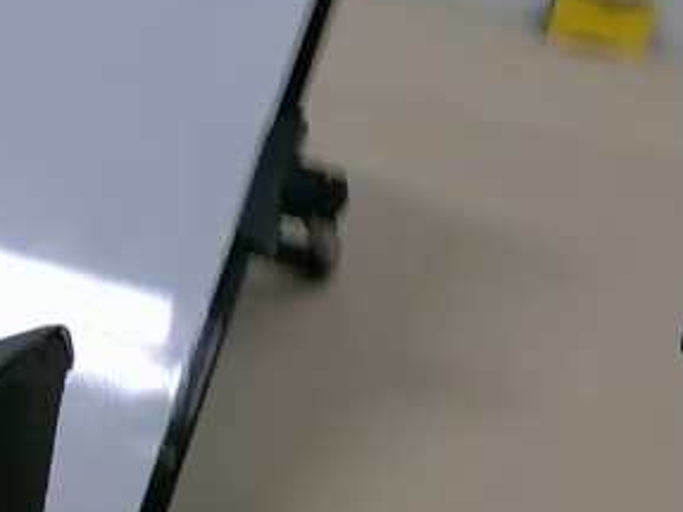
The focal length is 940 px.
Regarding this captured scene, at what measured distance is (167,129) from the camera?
218mm

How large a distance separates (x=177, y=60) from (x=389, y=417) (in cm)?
11.3

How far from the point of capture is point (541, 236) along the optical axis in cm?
36.5

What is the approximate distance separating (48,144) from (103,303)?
0.041 meters

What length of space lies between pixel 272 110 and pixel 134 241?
4.5 centimetres

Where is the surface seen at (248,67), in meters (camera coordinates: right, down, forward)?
(-0.022, -0.045, 0.224)

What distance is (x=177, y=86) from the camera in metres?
0.221

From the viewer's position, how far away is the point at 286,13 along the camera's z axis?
0.229 m

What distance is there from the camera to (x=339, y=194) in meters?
0.239

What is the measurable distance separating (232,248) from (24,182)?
1.98 inches

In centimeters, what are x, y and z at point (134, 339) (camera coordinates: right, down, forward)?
(-4.5, 1.8, 20.2)

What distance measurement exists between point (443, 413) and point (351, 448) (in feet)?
0.110

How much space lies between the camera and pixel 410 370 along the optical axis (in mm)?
284

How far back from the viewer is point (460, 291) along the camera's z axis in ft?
1.067

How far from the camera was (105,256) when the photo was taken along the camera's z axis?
20.7 centimetres

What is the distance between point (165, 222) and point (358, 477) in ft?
0.276

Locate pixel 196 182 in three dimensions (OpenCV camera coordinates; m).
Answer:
(-0.033, -0.017, 0.214)

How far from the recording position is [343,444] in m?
0.251
